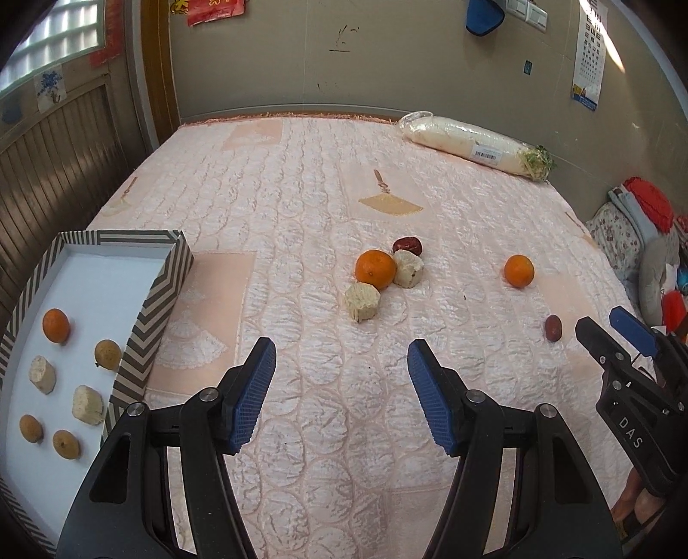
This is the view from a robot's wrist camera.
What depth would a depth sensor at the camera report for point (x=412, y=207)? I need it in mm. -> 300
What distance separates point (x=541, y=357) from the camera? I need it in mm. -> 184
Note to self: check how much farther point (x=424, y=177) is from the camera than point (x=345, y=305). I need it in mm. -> 149
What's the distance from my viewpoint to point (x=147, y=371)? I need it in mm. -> 147
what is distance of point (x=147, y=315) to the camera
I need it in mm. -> 150
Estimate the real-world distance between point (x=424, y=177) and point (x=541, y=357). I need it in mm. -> 287
